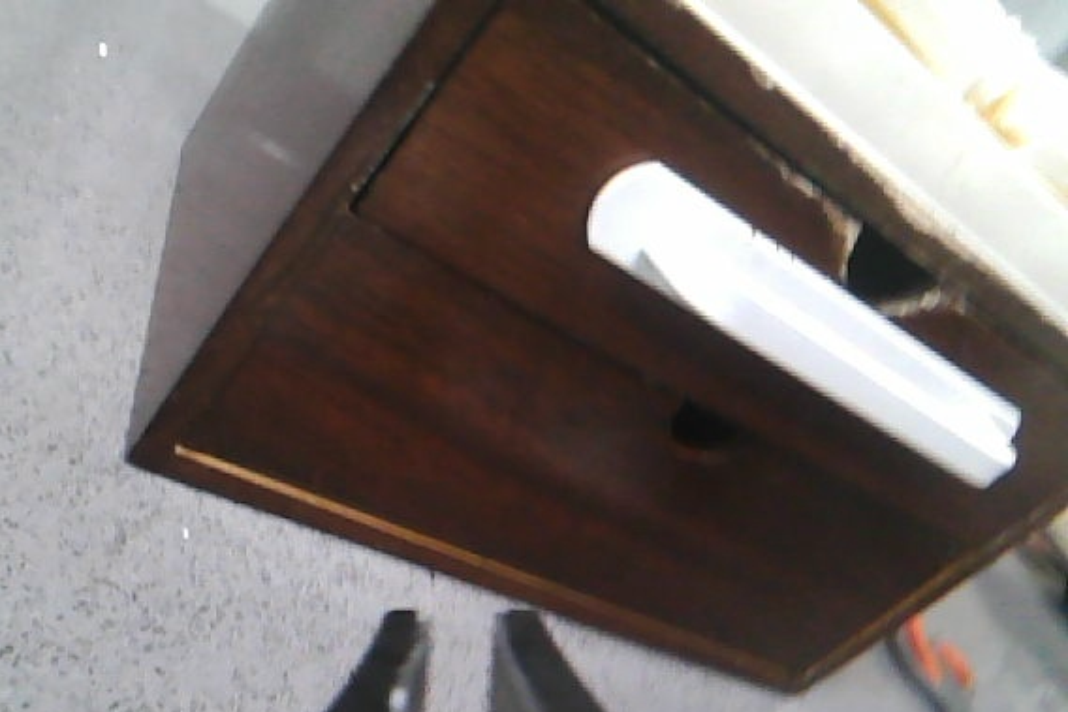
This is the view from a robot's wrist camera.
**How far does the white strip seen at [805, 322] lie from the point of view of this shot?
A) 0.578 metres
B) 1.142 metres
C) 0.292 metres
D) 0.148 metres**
C) 0.292 metres

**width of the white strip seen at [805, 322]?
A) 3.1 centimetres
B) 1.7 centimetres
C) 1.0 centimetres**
A) 3.1 centimetres

